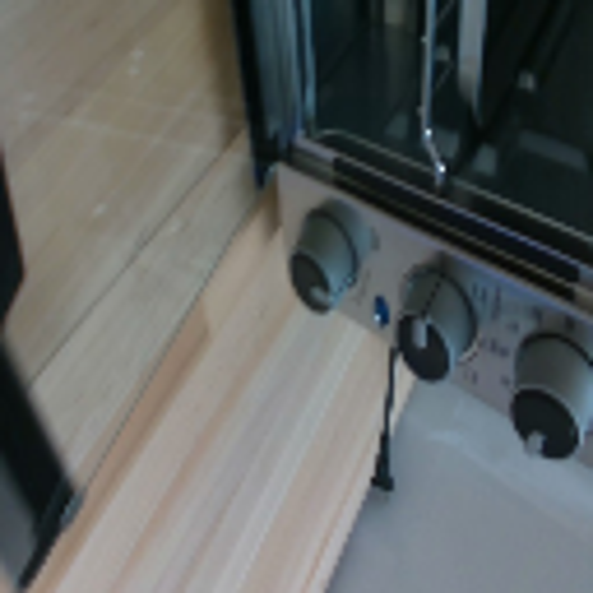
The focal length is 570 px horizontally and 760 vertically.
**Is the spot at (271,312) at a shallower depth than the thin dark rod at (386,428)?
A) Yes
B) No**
A

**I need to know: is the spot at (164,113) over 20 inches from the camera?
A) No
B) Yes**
A

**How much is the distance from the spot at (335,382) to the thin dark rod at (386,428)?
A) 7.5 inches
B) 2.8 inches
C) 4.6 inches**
A

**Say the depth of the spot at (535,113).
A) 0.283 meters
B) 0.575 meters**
A

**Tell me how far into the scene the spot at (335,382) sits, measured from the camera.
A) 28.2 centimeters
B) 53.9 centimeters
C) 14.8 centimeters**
B

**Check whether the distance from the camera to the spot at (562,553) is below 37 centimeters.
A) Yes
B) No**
B

